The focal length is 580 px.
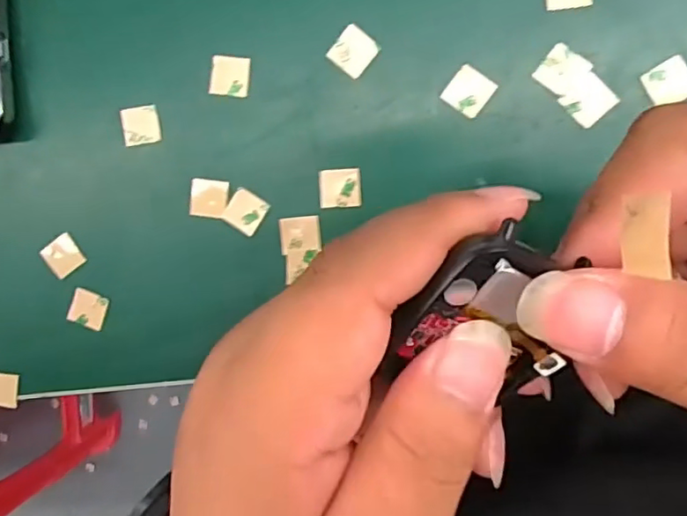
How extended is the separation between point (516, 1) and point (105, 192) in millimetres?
182

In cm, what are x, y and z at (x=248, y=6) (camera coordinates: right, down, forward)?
(-3.8, -10.1, 22.1)

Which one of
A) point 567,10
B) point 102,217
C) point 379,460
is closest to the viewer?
point 379,460

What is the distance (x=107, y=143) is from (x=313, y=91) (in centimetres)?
9.1

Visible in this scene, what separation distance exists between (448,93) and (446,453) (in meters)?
0.143

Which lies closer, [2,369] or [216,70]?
[216,70]

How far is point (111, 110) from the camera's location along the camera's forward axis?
0.231m

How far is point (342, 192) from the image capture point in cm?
23.2

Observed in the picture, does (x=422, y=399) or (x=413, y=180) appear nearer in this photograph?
(x=422, y=399)

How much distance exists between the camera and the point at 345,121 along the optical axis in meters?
0.226

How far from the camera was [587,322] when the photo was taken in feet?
0.404

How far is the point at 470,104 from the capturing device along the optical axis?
224 millimetres

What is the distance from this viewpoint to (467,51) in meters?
0.222

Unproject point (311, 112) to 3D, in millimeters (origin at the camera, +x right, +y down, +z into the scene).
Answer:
(-13, -59, 227)

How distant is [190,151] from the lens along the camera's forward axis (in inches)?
9.15

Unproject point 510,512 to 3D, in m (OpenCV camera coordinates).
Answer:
(0.069, 0.106, 0.260)

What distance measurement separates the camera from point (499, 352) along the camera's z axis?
13.0 centimetres

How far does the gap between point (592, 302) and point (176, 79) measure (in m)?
0.178

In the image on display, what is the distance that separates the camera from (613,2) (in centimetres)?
21.7

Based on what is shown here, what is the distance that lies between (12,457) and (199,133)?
1.103m

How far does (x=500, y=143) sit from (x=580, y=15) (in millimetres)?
54

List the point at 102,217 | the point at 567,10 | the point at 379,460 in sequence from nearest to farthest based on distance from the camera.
the point at 379,460
the point at 567,10
the point at 102,217

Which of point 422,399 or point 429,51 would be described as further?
point 429,51
